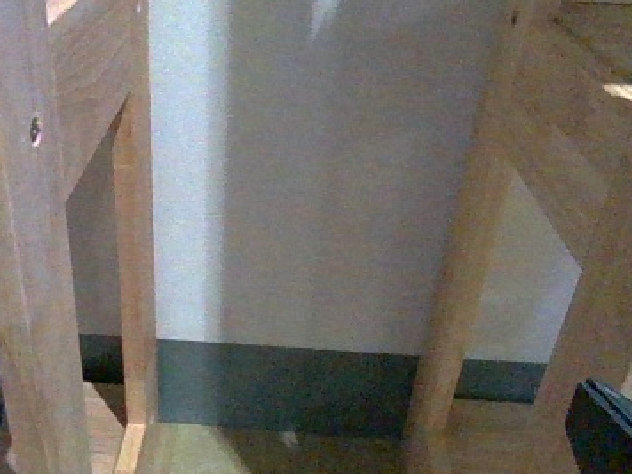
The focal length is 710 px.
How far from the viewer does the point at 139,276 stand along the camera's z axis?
566 millimetres

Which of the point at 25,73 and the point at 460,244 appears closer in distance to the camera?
the point at 25,73

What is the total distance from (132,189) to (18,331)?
0.251 metres

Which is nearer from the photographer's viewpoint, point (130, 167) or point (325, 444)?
point (130, 167)

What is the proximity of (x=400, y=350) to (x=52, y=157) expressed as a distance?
0.469 meters

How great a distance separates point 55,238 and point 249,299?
36.4cm

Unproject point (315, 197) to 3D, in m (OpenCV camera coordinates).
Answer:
(-0.002, -0.032, 0.594)

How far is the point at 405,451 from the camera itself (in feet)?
2.377

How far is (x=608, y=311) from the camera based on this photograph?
0.354 meters

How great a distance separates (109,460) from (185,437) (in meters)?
0.113

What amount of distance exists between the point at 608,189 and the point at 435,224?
24.6cm

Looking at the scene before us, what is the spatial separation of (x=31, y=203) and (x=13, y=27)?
0.067 meters

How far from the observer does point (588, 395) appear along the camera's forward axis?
100 mm

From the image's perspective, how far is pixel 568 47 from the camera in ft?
1.390

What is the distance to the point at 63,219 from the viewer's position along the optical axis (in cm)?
30.4

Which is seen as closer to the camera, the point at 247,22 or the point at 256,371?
the point at 247,22

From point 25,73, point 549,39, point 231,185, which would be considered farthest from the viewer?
point 231,185

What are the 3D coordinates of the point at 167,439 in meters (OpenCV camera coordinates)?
(-0.153, 0.210, 0.717)

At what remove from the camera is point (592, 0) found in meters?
0.493

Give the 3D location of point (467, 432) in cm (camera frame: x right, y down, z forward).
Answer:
(14.3, 18.7, 69.7)

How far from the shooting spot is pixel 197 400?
719mm

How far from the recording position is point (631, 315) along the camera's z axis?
13.17 inches

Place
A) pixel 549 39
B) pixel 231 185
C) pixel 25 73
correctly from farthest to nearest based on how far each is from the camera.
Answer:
pixel 231 185
pixel 549 39
pixel 25 73
